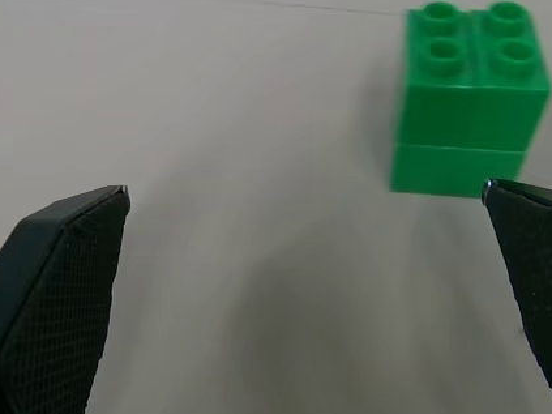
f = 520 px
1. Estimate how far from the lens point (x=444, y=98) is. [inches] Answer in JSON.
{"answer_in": 4.7}
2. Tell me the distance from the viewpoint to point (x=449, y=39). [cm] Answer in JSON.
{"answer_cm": 12.2}
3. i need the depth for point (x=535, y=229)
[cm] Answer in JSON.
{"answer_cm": 8.5}
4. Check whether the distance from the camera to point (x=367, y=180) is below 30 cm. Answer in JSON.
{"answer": true}
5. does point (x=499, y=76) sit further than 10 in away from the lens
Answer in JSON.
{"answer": false}
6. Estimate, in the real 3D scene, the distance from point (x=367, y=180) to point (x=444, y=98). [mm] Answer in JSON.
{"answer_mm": 38}
